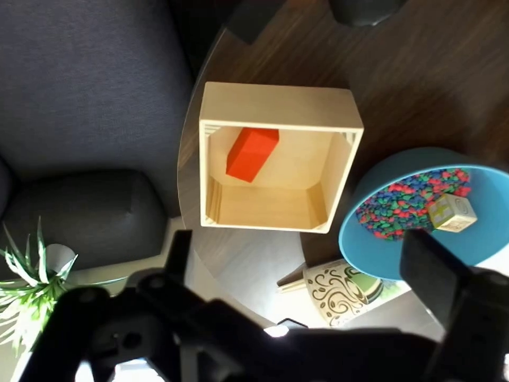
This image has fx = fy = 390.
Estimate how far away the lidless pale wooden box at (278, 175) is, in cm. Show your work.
True span: about 14.2 cm
Endpoints: (276, 229), (283, 86)
Span in the image = sqrt((283 - 276)^2 + (229 - 86)^2) = 143 px
Distance = focal length * true span / span in the image = 390 * 14.2 / 143 = 38.7 cm
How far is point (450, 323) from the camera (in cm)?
9.0
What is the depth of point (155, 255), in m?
1.397
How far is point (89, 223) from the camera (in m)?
1.243
